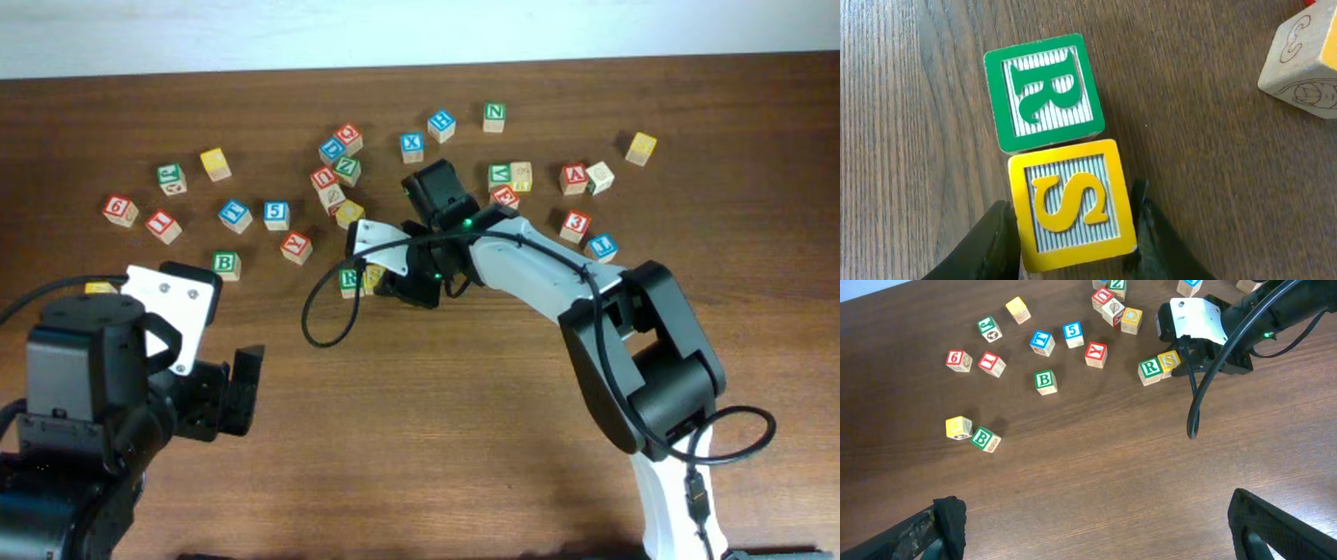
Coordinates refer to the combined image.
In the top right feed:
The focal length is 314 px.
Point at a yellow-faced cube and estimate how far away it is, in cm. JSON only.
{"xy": [1323, 54], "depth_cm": 9.3}
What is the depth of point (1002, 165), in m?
0.116
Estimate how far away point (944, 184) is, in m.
0.114
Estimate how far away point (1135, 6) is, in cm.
12.9
